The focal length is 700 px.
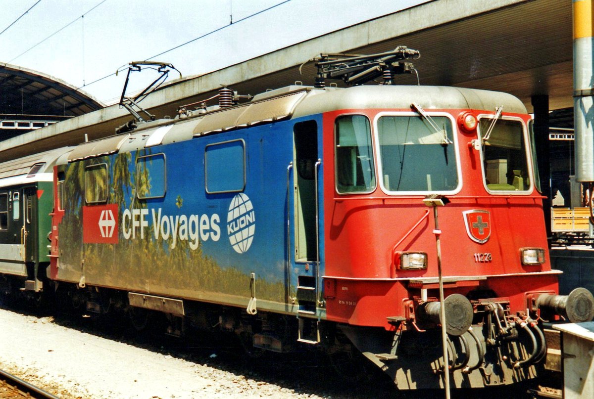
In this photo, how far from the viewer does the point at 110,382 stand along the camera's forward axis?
894cm

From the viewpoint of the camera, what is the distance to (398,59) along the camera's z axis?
8.39 metres

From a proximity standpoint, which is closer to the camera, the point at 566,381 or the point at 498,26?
the point at 566,381

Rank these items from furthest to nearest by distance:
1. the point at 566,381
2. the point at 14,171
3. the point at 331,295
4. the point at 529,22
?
1. the point at 14,171
2. the point at 529,22
3. the point at 331,295
4. the point at 566,381

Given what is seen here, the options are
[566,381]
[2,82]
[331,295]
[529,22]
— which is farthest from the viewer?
[2,82]

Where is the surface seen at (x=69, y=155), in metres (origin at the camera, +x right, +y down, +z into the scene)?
(-4.42, -0.85, 13.52)

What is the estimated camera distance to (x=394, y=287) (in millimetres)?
6992

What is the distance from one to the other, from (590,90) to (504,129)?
197 cm

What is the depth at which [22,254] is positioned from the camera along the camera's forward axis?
1549 centimetres

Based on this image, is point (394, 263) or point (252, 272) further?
point (252, 272)

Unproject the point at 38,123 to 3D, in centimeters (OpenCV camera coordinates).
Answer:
(-1354, -397, 3650)

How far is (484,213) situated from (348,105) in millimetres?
1875

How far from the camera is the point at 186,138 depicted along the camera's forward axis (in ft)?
32.3

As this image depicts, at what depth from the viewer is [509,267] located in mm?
7543

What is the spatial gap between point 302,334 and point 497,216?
2.55 metres

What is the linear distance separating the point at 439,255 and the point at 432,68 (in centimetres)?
942

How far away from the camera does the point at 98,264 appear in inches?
480

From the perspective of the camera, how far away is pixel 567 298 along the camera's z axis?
7.28m

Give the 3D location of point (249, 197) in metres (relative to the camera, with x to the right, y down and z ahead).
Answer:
(-0.59, -0.03, 8.62)

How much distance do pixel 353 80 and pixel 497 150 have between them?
77.9 inches

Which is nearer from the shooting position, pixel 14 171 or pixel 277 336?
pixel 277 336

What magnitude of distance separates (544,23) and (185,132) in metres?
6.32

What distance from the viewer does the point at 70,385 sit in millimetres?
8953
